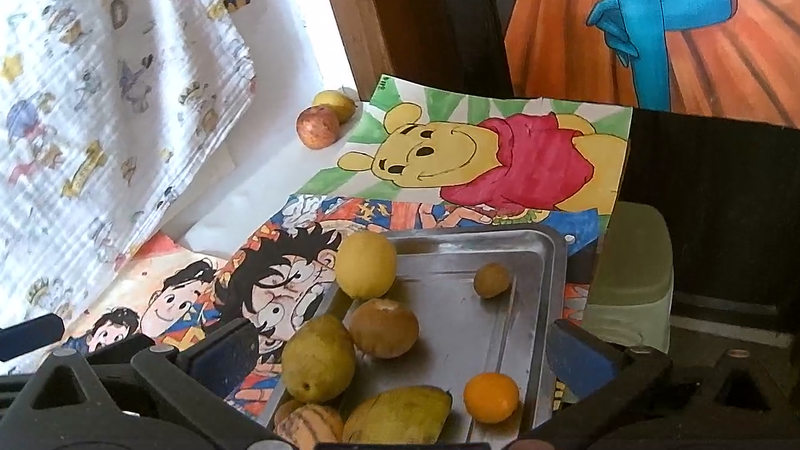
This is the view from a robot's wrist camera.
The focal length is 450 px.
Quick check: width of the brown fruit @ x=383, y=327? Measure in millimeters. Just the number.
48

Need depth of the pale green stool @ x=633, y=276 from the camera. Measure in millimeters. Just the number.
628

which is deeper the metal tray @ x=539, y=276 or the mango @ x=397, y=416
metal tray

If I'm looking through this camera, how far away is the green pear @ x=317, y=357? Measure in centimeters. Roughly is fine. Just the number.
28

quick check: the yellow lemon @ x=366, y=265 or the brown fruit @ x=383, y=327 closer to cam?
brown fruit

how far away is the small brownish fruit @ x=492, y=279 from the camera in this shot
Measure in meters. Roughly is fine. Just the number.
0.33

